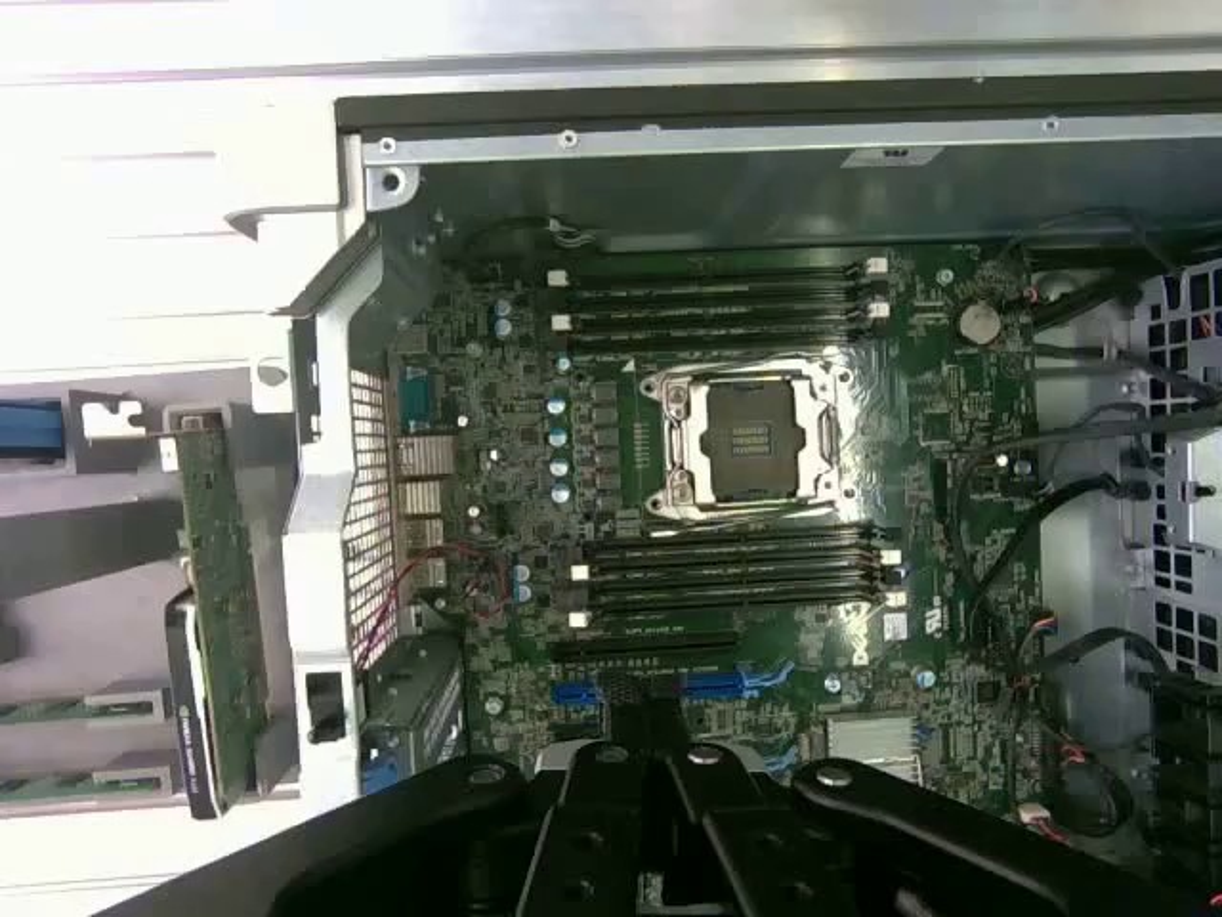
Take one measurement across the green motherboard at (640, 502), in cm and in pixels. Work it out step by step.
Real size ~ 26.1 cm
Opposite edges: (398, 484), (946, 525)
Size in pixels = sqrt((946 - 398)**2 + (525 - 484)**2) = 550 px
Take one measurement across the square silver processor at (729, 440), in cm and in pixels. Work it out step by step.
Real size ~ 8.2 cm
Opposite edges: (666, 443), (837, 435)
Size in pixels = sqrt((837 - 666)**2 + (443 - 435)**2) = 171 px
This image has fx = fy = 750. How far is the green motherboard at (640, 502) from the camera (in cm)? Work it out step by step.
Depth = focal length * real size / size in pixels = 750 * 26.1 / 550 = 35.6 cm
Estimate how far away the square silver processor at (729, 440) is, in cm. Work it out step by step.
Depth = focal length * real size / size in pixels = 750 * 8.2 / 171 = 36.0 cm
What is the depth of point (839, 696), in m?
0.367
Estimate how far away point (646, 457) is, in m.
0.360
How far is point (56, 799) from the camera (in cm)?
36.9
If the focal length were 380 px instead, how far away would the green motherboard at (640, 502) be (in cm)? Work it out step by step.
Depth = focal length * real size / size in pixels = 380 * 26.1 / 550 = 18.0 cm
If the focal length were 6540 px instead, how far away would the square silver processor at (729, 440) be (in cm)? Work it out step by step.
Depth = focal length * real size / size in pixels = 6540 * 8.2 / 171 = 313.6 cm
